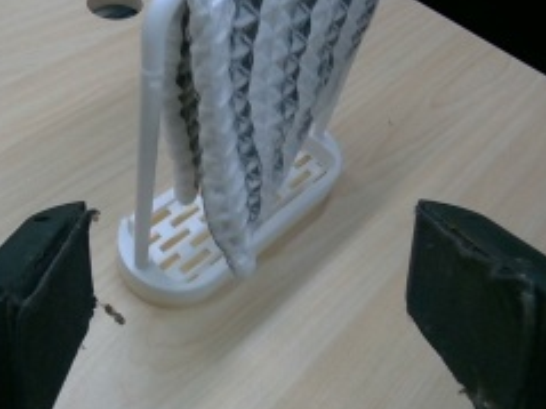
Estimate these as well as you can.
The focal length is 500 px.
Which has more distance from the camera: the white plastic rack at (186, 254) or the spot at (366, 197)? the spot at (366, 197)
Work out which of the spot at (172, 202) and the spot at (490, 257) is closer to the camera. the spot at (490, 257)
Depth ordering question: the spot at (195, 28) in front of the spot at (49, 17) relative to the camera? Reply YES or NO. YES
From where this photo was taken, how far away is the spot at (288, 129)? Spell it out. twenty-two centimetres
